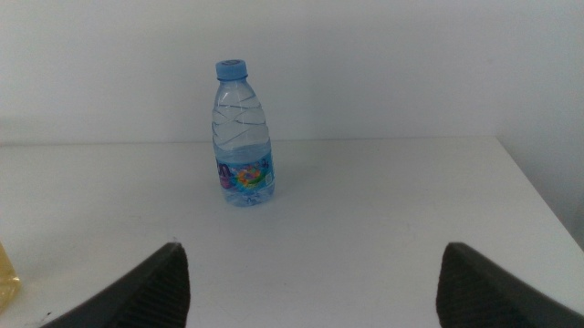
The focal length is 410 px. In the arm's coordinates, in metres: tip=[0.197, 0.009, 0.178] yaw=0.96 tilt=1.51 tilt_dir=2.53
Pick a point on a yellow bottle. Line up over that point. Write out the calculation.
Yellow bottle: pixel (13, 282)
Spot straight below the gripper: below the image
Gap right in the image: about -0.273 m
Gap up in the image: about 0.204 m
Image right, in the arm's axes = (cos(yaw), sin(yaw)) = (cos(0.96), sin(0.96)) = (0.574, 0.819)
Image up, in the arm's axes = (-sin(yaw), cos(yaw)) = (-0.819, 0.574)
Move = gap right * image right + gap up * image up = -0.273 * (0.574, 0.819) + 0.204 * (-0.819, 0.574) = (-0.324, -0.106) m
Goal = tip + move = (0.197, 0.009) + (-0.324, -0.106) = (-0.127, -0.097) m
Length of the move = sqrt((-0.324)^2 + (-0.106)^2) = 0.341 m
Lined up already (within 0.02 m)? 0.341 >= 0.02, so no
